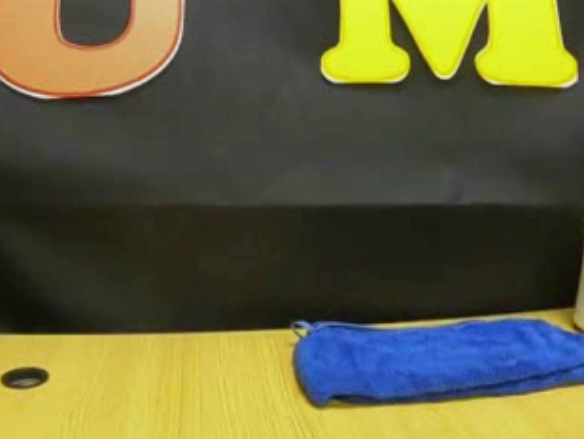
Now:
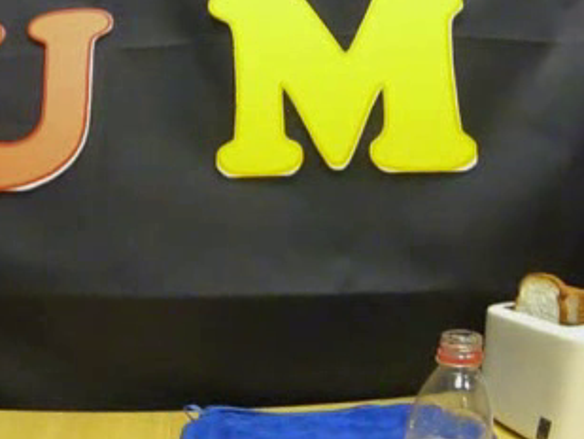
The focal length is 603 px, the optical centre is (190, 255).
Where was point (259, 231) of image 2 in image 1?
[364, 140]
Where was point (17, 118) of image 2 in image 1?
[103, 21]
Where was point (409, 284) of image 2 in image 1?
[515, 197]
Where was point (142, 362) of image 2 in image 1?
[242, 279]
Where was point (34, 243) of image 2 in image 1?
[123, 150]
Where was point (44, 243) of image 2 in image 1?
[133, 150]
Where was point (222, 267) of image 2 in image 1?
[329, 179]
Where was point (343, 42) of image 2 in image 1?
out of view
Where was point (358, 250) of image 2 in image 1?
[464, 161]
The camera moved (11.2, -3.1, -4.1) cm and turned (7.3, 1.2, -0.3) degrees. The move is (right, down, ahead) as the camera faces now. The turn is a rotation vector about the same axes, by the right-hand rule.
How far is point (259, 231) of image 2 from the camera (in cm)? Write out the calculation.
Same point in image 1: (364, 140)
Lens distortion: too large to triangulate
Depth ~ 75.6 cm
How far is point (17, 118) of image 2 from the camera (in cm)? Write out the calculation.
Same point in image 1: (103, 21)
Lens distortion: too large to triangulate
Depth ~ 79.2 cm
